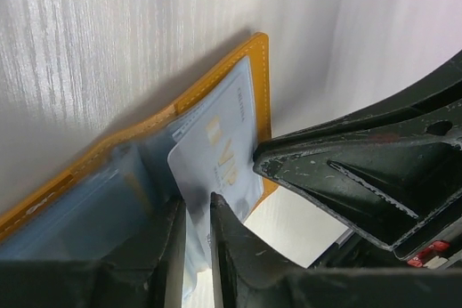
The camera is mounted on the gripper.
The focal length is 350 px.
Horizontally, the card holder at pixel (102, 198) is offset from the gripper to the left.
The distance from the camera to the card holder at pixel (102, 198) is 11.5 cm.
